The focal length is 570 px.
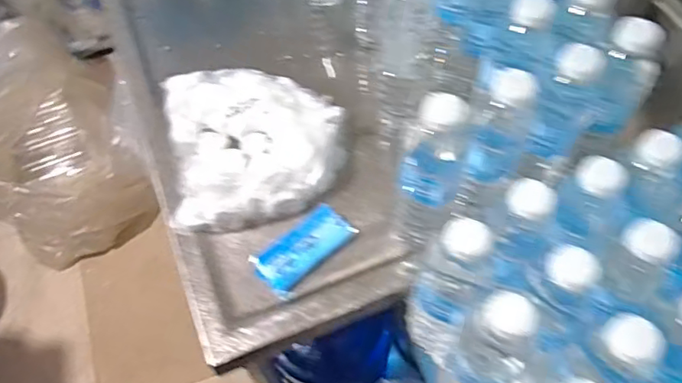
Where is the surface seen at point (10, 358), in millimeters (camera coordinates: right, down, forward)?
(-852, 430, 1479)

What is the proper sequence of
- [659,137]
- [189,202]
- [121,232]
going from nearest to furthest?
[659,137] → [189,202] → [121,232]

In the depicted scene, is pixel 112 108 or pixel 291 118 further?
pixel 112 108

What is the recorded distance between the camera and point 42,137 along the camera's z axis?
66.58 inches

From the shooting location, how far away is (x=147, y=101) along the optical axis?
768 millimetres

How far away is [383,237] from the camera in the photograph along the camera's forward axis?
62.9 centimetres

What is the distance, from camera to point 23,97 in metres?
1.492

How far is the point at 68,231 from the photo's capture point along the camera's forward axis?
1529 millimetres

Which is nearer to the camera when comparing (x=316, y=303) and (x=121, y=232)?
(x=316, y=303)

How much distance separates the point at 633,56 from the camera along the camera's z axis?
0.505m

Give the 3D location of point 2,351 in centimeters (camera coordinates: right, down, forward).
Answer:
(-88.9, 42.0, 150.8)

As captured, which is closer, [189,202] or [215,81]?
[189,202]

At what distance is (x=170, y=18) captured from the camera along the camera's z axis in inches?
36.84

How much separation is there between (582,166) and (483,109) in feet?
0.316

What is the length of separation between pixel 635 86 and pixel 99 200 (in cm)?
136.0

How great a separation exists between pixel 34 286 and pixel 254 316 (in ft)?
4.095

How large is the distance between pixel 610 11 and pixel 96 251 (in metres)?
1.458

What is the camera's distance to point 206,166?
64.7cm

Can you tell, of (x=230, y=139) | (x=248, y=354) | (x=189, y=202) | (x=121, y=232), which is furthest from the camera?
(x=121, y=232)

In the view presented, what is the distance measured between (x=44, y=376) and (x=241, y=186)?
1.150 metres

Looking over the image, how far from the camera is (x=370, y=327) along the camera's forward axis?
1081 millimetres

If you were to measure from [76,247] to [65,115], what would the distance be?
1.367ft

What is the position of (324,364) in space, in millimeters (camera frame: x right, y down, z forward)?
(-32, 331, 1097)
